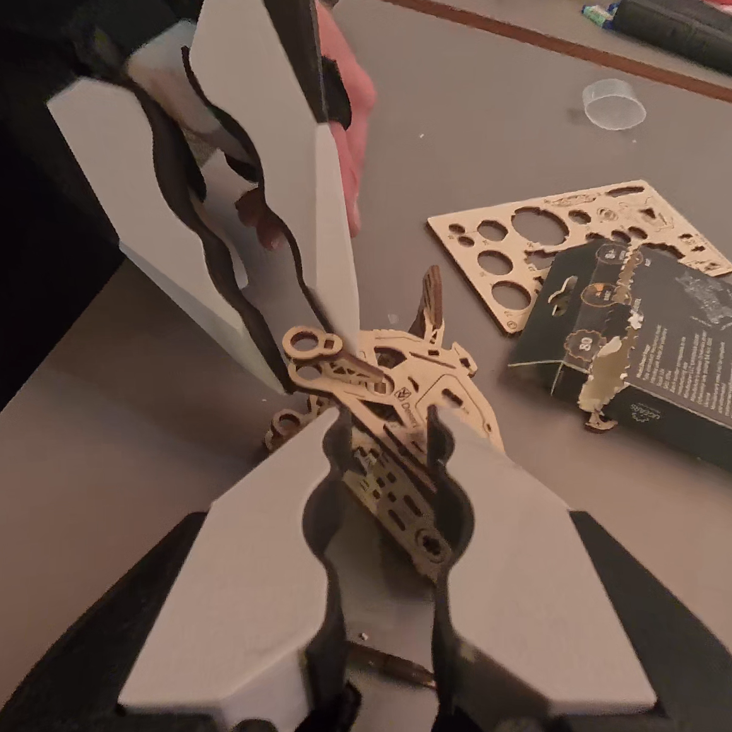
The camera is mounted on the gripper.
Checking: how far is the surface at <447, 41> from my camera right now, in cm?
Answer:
approximately 45.8 cm
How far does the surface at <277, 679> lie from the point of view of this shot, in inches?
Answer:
approximately 2.4 in
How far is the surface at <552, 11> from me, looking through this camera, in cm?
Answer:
approximately 51.5 cm
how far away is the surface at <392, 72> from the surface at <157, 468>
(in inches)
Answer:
approximately 13.6 in
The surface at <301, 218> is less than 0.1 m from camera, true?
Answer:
no
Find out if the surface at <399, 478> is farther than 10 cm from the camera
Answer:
yes
